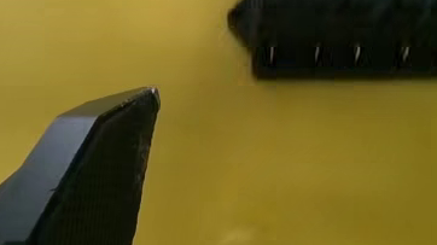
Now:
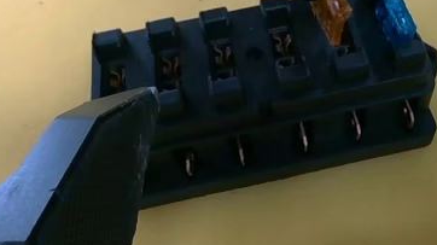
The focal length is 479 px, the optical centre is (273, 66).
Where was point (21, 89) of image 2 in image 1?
[168, 1]
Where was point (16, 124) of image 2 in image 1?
[163, 25]
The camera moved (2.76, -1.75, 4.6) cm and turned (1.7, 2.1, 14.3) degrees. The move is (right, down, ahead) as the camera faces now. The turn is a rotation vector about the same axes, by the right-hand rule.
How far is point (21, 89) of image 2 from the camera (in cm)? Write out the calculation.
Same point in image 1: (168, 1)
Lens distortion: small
With the camera's turn undone = (168, 1) rotated by (-1.7, -2.1, -14.3) degrees = (139, 45)
Disparity in x = 139 − 21 = 118 px
Pixels from centre = 139 − 273 = -134 px
Depth = (focal length × move right − pixels from centre × move ahead) / disparity = (479 × 2.76 − (-134) × 4.6) / 118 = (1322.04 − (-616.4)) / 118 = 1938.44 / 118 = 16.4 cm
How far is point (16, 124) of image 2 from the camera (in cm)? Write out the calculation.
Same point in image 1: (163, 25)
Lens distortion: small
With the camera's turn undone = (163, 25) rotated by (-1.7, -2.1, -14.3) degrees = (140, 70)
Disparity in x = 140 − 16 = 124 px
Pixels from centre = 140 − 273 = -133 px
Depth = (focal length × move right − pixels from centre × move ahead) / disparity = (479 × 2.76 − (-133) × 4.6) / 124 = (1322.04 − (-611.8)) / 124 = 1933.84 / 124 = 15.6 cm
